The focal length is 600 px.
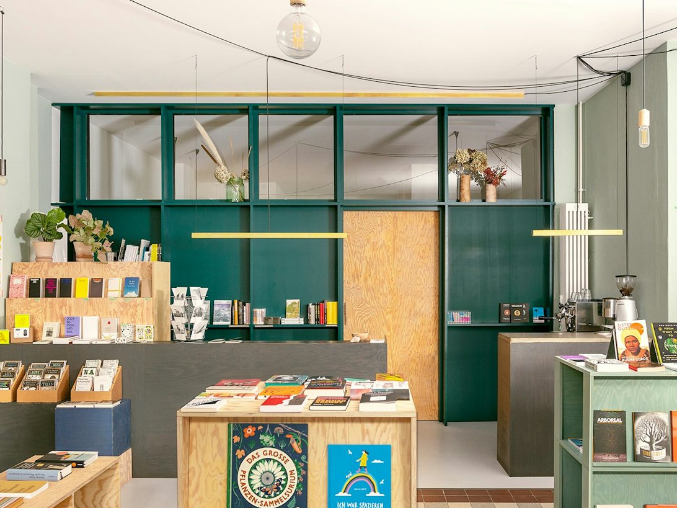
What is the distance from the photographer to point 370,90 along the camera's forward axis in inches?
239

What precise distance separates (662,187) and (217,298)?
4.43 meters

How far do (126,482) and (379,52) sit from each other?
4.02 metres

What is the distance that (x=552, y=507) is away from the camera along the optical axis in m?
4.04

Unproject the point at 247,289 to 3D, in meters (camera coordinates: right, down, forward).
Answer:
(-0.99, 0.39, 6.59)

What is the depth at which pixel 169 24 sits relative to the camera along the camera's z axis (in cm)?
454

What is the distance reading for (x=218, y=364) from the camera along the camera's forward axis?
197 inches

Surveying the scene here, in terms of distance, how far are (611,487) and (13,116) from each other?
5.45 metres

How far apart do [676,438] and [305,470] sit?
1983 millimetres

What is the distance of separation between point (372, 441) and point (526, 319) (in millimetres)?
4553

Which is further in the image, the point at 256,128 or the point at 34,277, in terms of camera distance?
the point at 256,128

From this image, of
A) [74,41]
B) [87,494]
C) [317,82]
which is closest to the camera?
[87,494]

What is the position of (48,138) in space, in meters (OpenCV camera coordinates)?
(-2.97, -1.18, 6.38)

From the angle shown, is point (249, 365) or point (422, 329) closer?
point (249, 365)

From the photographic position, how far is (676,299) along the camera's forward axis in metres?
4.62

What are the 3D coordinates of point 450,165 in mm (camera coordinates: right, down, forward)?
(1226, -964, 6587)

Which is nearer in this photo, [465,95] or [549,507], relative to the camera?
[549,507]

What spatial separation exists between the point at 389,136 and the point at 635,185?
2659mm

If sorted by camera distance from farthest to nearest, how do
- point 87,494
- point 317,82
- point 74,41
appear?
point 317,82
point 74,41
point 87,494

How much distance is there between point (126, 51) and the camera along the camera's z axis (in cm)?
509

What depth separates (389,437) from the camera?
94.0 inches

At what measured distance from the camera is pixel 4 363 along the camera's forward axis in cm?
498

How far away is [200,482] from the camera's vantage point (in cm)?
244
